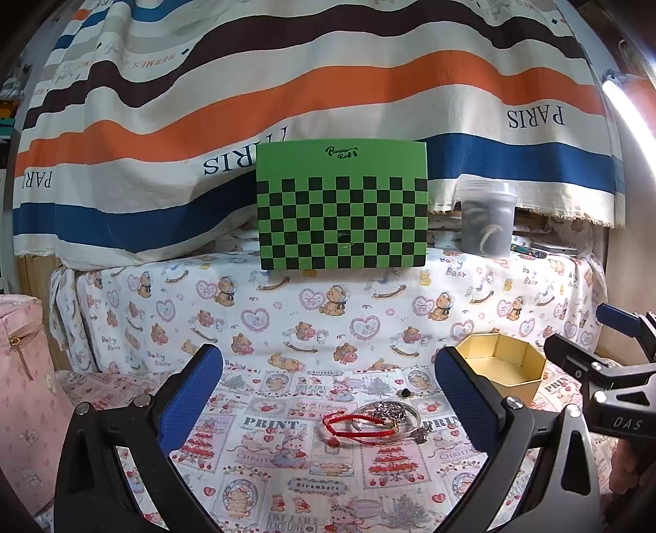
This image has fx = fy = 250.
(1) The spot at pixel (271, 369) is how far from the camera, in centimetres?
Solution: 30.7 cm
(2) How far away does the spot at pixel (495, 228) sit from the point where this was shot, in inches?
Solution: 10.9 in
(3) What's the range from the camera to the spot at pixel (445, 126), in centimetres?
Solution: 26.8 cm
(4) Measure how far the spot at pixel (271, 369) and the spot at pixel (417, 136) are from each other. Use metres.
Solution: 0.383 m
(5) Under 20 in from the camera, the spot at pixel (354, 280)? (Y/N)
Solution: Y
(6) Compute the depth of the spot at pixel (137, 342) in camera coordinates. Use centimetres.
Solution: 30.0 cm
